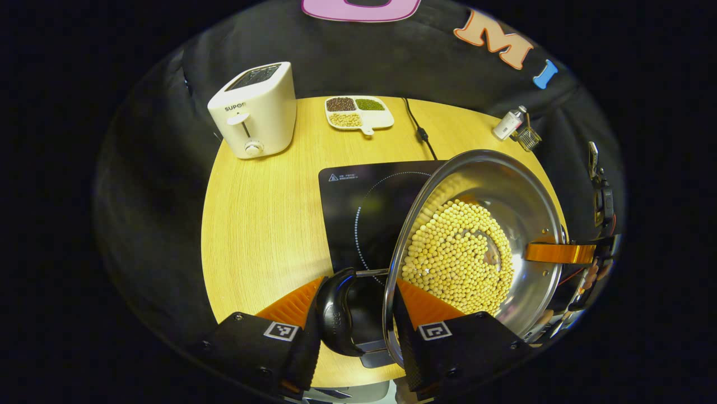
From the viewpoint of this photo, the induction cooktop at pixel (364, 213) is 23cm away.
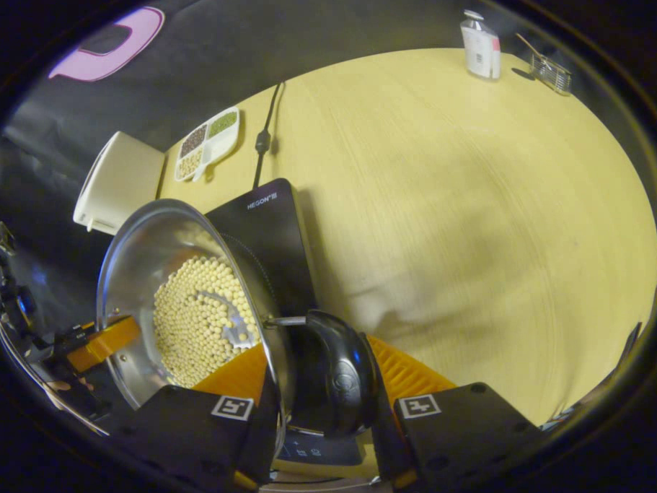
From the viewpoint of this photo, point (493, 136) is 19cm away.
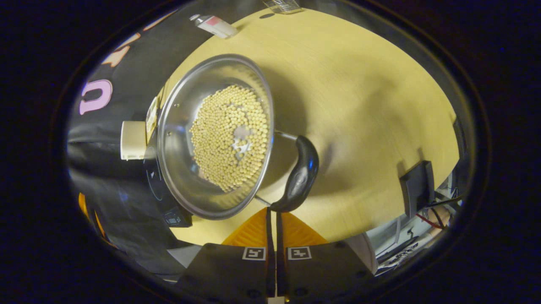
From the viewpoint of this photo, the wooden table at pixel (359, 105) is 14cm away.
